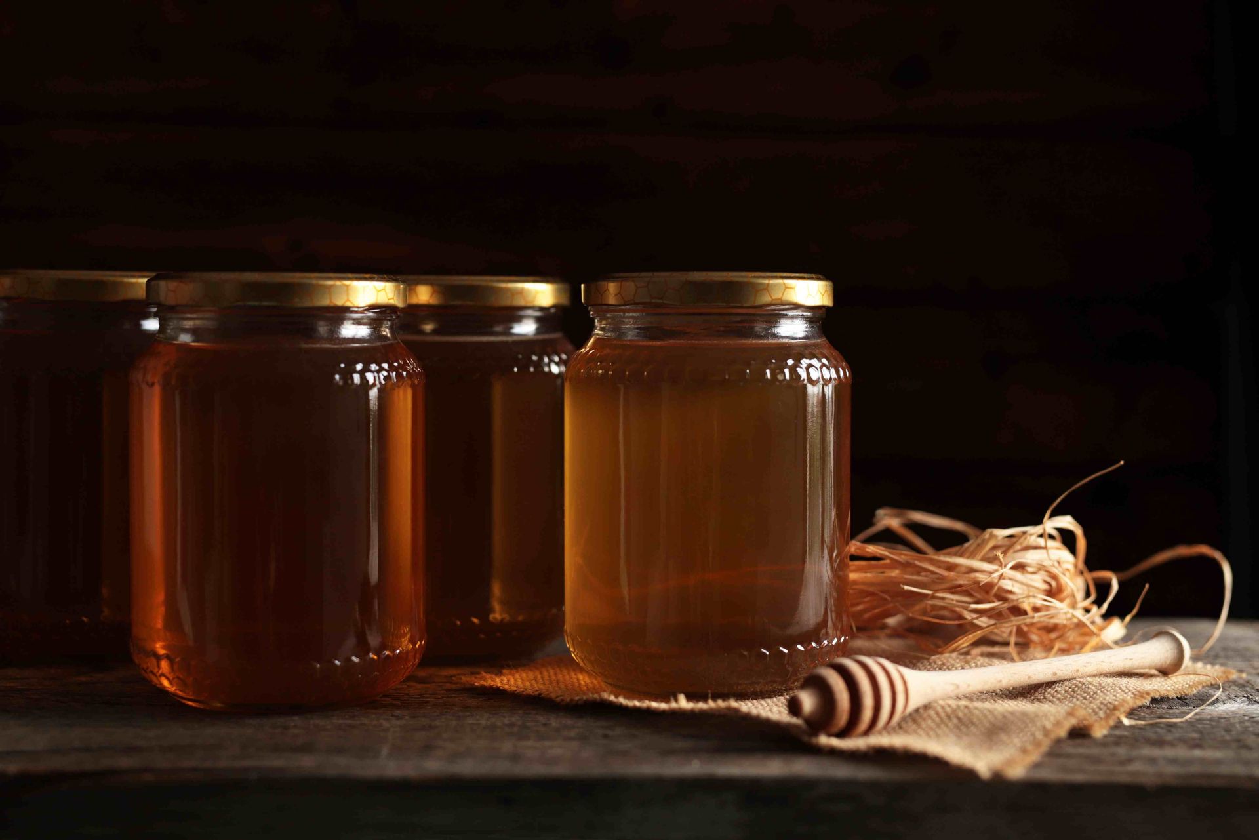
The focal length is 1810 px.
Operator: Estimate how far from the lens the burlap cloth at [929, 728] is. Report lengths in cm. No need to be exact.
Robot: About 55 centimeters
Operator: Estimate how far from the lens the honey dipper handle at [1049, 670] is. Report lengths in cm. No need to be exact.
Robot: About 59 centimeters
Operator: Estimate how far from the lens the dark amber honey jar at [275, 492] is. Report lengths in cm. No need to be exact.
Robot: About 55 centimeters
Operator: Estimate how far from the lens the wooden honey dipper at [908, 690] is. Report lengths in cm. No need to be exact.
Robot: About 54 centimeters
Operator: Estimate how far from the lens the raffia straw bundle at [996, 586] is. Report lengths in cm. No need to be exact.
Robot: About 65 centimeters
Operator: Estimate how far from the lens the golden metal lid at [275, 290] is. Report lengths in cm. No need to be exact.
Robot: About 54 centimeters
